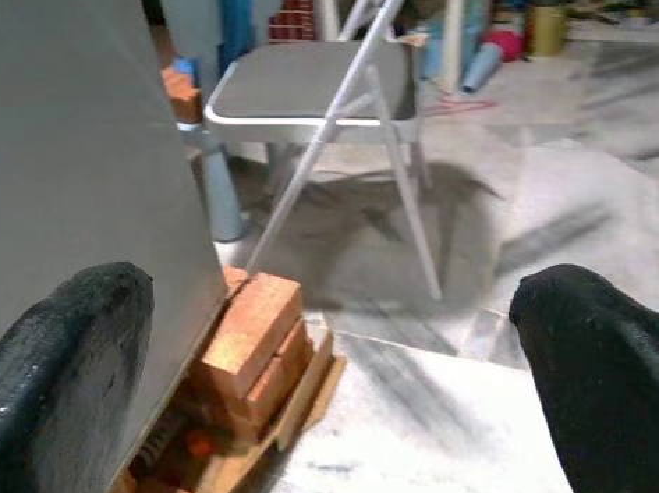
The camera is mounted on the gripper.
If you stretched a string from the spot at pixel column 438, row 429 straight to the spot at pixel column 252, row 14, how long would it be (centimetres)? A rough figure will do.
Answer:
About 89 cm
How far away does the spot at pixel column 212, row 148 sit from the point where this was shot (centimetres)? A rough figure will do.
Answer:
About 124 cm
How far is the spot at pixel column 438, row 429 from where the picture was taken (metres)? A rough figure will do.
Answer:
About 0.95 m
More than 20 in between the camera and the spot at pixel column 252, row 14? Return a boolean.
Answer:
True
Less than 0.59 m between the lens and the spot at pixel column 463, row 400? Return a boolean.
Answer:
False
